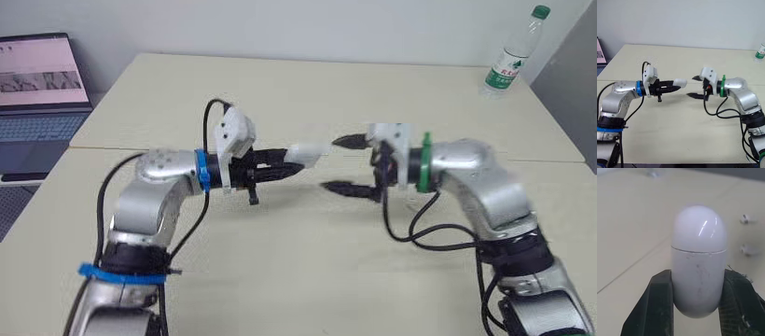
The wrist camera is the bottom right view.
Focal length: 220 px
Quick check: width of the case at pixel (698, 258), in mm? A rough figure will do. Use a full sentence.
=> The width of the case at pixel (698, 258) is 20 millimetres.
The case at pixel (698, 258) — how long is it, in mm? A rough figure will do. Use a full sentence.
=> In the real world, the longest dimension of the case at pixel (698, 258) is about 43 millimetres.
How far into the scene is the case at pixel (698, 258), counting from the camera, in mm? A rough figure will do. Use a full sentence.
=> Along the camera's viewing axis, the case at pixel (698, 258) is 75 millimetres out.
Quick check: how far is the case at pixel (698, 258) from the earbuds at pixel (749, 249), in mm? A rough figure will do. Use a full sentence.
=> The Euclidean distance from the case at pixel (698, 258) to the earbuds at pixel (749, 249) measures 269 millimetres.
